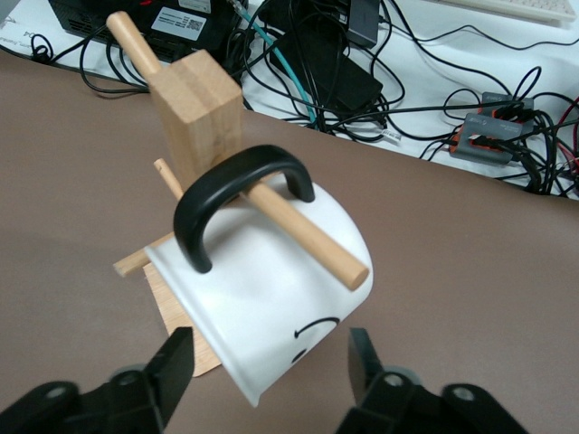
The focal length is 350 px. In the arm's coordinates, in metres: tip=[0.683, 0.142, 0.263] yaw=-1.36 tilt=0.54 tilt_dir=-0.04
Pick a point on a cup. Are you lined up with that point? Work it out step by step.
Cup: pixel (272, 289)
Going straight down, the gripper lands at: (270, 353)
Offset right in the picture: about -0.001 m
Offset up in the picture: about 0.023 m
Picture right, in the arm's axes = (cos(yaw), sin(yaw)) = (cos(-1.36), sin(-1.36)) = (0.209, -0.978)
Picture up, in the arm's axes = (-sin(yaw), cos(yaw)) = (0.978, 0.209)
Move = offset right * picture right + offset up * picture up = -0.001 * (0.209, -0.978) + 0.023 * (0.978, 0.209) = (0.022, 0.006) m
New position = tip + move = (0.683, 0.142) + (0.022, 0.006) = (0.705, 0.148) m
Length of the move = sqrt(0.022^2 + 0.006^2) = 0.023 m
Lined up (within 0.02 m)? 0.023 >= 0.02, so no
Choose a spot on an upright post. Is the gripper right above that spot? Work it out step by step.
Upright post: pixel (194, 104)
Going straight down, the gripper lands at: (270, 353)
Offset right in the picture: about -0.033 m
Offset up in the picture: about 0.076 m
Picture right, in the arm's axes = (cos(yaw), sin(yaw)) = (cos(-1.36), sin(-1.36)) = (0.209, -0.978)
Picture up, in the arm's axes = (-sin(yaw), cos(yaw)) = (0.978, 0.209)
Move = offset right * picture right + offset up * picture up = -0.033 * (0.209, -0.978) + 0.076 * (0.978, 0.209) = (0.067, 0.048) m
New position = tip + move = (0.683, 0.142) + (0.067, 0.048) = (0.750, 0.190) m
Length of the move = sqrt(0.067^2 + 0.048^2) = 0.082 m
Lined up (within 0.02 m)? 0.082 >= 0.02, so no
